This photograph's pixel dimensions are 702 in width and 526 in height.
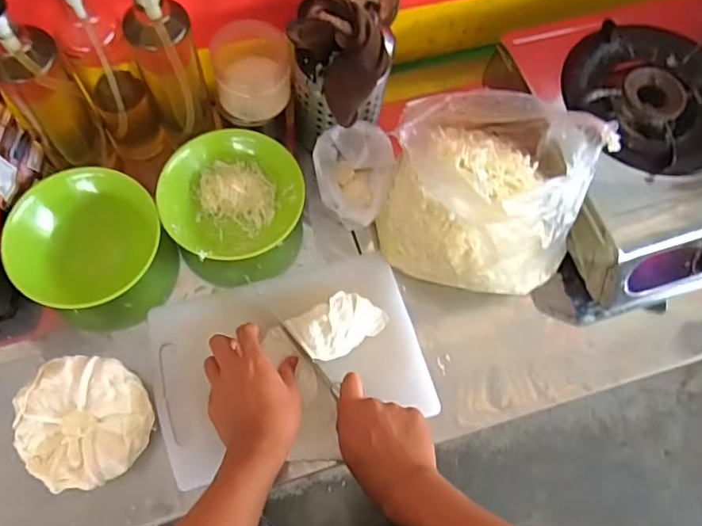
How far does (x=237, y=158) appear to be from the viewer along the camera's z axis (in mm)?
680

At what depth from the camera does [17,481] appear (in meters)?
0.570

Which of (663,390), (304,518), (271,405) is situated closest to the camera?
(271,405)

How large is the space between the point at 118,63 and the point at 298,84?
0.658ft

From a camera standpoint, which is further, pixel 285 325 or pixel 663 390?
pixel 663 390

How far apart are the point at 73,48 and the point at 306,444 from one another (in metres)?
0.478

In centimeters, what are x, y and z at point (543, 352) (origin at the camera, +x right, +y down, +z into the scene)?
(23.4, 11.0, 66.9)

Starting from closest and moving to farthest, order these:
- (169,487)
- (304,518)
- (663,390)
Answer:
(169,487), (304,518), (663,390)

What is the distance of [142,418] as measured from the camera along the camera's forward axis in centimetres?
55.2

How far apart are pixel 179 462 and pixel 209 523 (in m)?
0.178

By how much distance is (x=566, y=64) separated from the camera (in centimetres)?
68.1

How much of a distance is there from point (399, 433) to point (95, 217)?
42.5cm

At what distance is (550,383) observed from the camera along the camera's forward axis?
65.6 centimetres

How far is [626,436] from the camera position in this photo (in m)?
1.411

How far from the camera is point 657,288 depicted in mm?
663

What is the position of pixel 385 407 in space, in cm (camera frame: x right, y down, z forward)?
(3.5, 14.7, 54.9)

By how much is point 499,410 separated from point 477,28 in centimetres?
53.1

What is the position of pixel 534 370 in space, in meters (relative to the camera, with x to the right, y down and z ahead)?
(0.221, 0.131, 0.664)

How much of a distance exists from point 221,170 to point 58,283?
0.236 metres

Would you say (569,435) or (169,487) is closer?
(169,487)

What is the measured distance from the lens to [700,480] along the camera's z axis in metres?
1.342

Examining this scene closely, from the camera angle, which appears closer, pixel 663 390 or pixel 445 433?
pixel 445 433

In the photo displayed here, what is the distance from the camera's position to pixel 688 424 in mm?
1411
